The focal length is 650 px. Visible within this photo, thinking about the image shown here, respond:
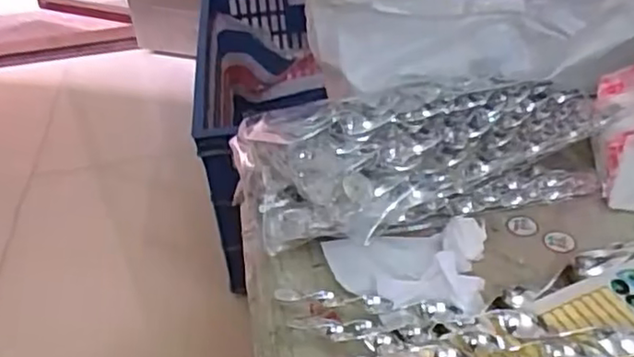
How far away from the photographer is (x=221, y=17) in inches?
70.46

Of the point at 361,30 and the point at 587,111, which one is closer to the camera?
the point at 587,111

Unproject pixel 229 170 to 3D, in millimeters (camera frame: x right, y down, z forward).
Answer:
(-161, -14, 1208)

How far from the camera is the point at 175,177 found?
2087mm

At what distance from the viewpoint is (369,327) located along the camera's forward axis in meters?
0.473

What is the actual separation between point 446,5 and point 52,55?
91.26 inches

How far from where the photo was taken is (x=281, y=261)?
56.3cm

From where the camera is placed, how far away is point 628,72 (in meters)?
0.645

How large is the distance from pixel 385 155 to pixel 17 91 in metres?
2.114

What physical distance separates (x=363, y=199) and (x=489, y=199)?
145 mm

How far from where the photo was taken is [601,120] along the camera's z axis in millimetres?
597

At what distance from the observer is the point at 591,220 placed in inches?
23.00

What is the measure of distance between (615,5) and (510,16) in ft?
0.470

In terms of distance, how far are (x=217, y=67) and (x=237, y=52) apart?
0.988ft

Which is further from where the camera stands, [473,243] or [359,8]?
[359,8]

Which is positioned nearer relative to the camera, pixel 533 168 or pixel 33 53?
pixel 533 168

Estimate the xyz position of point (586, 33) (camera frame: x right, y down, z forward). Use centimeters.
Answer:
(31.4, -16.9, 76.1)

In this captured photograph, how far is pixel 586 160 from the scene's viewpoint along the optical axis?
665 mm

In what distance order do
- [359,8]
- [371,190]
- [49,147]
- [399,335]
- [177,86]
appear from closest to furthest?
[399,335]
[371,190]
[359,8]
[49,147]
[177,86]

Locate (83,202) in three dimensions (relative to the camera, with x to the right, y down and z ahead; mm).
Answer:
(-716, 75, 2005)

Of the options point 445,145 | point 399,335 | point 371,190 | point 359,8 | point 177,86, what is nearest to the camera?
point 399,335

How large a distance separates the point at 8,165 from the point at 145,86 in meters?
0.717

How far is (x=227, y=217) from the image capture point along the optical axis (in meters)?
1.307
